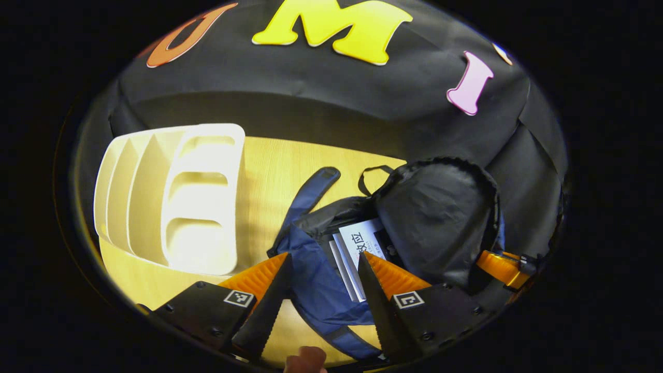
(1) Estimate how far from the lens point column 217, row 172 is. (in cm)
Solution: 17.3 cm.
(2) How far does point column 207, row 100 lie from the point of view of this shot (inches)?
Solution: The camera is 11.2 in from point column 207, row 100.
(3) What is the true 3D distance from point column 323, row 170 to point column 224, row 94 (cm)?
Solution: The distance is about 37.2 cm.
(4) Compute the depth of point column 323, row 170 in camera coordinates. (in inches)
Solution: About 17.5 in from the camera.
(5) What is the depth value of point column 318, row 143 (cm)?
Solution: It's roughly 51.6 cm from the lens.
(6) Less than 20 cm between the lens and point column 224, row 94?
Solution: no
